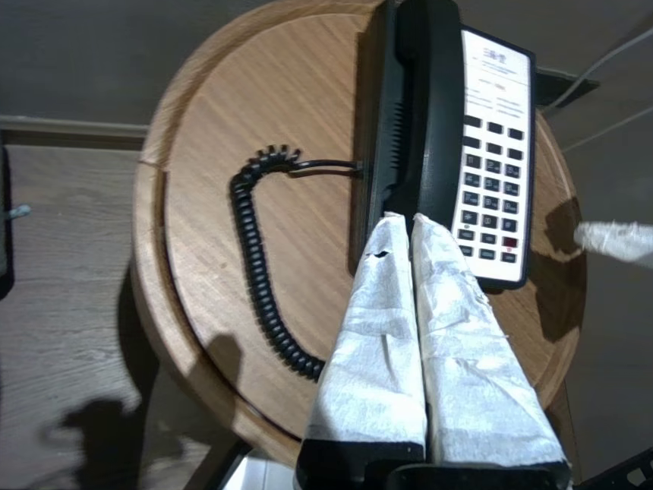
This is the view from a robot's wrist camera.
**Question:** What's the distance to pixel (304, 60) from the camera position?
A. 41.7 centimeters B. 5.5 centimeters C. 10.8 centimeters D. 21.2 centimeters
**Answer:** A

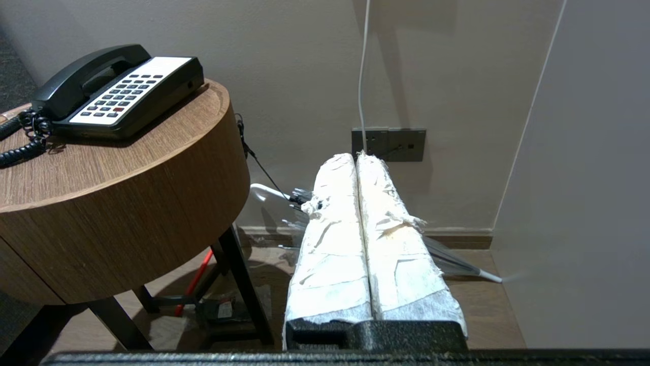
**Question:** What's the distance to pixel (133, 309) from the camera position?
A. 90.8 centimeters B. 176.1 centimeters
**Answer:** A

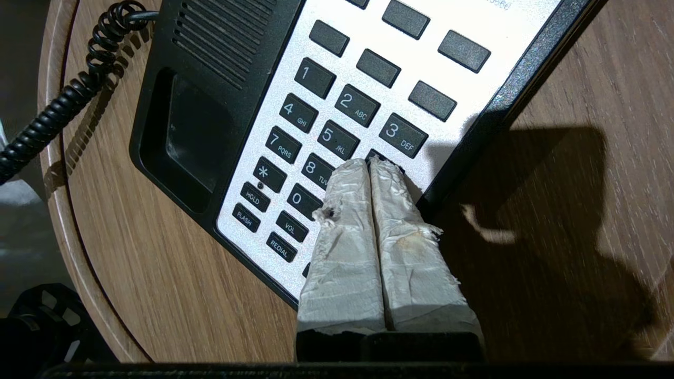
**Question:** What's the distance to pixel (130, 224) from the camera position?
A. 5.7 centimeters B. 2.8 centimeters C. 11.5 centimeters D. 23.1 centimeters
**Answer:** D

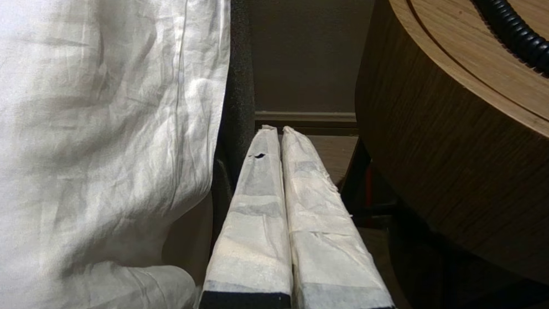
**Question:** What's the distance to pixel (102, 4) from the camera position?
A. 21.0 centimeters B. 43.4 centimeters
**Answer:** A

